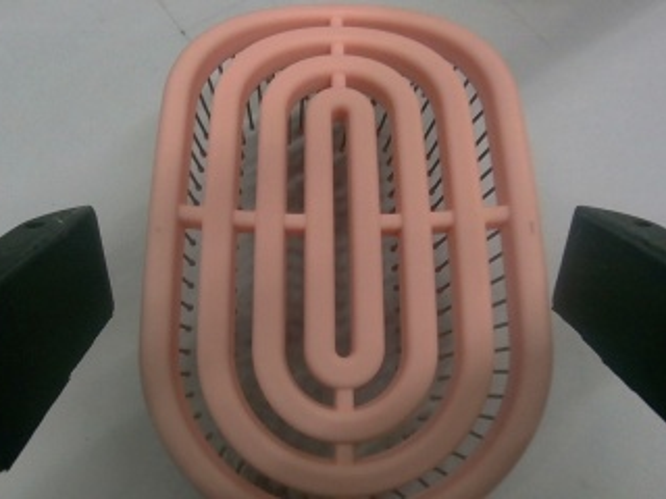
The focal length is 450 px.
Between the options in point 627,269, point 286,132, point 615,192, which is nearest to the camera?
point 627,269

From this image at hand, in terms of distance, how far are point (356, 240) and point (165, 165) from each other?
0.133ft

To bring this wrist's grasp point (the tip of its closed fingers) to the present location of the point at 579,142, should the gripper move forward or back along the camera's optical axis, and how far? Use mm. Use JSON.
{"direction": "forward", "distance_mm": 26}

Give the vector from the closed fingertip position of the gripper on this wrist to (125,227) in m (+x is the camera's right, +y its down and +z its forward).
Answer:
(-0.057, -0.002, 0.015)

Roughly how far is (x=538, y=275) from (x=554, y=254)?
0.149ft

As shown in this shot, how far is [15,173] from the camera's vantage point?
127 millimetres

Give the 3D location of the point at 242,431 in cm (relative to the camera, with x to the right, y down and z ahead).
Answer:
(-1.6, 3.2, 8.0)

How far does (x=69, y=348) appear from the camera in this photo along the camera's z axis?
0.072m

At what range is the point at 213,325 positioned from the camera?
0.268 feet

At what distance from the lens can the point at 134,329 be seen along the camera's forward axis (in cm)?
11.5

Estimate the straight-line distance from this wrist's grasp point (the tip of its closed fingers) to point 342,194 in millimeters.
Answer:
13

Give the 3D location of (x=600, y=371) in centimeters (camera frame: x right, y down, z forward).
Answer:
(6.6, 3.0, 11.5)

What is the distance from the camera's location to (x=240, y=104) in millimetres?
97

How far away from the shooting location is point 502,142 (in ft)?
0.304

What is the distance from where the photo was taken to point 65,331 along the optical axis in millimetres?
71

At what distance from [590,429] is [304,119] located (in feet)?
0.326

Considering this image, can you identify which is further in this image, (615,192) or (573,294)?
(615,192)

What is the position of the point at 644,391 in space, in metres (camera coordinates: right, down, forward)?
(0.048, 0.022, 0.072)

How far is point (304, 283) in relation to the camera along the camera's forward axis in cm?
8.8

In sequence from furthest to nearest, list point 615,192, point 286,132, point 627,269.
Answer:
point 615,192 → point 286,132 → point 627,269

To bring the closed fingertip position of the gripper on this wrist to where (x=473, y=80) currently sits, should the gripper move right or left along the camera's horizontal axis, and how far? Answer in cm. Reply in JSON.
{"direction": "right", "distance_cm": 3.2}

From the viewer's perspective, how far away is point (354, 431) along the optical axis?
0.270 ft

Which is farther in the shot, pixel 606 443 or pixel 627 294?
pixel 606 443

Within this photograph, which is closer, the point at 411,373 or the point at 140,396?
the point at 411,373

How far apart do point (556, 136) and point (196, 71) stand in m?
0.102

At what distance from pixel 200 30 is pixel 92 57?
0.116ft
